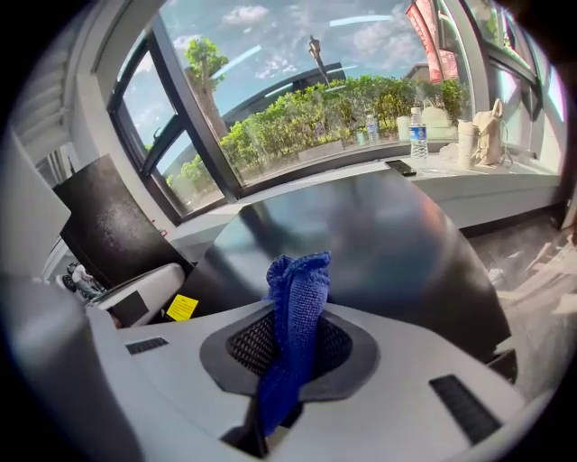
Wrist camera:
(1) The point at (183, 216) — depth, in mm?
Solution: 1190
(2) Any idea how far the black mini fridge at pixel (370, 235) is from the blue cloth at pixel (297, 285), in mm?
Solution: 132
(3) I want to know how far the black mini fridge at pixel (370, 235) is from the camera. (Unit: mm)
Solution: 152
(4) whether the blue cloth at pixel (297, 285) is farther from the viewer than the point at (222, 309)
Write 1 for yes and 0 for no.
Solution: 0
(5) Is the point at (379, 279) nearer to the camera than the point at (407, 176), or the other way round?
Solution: point at (379, 279)
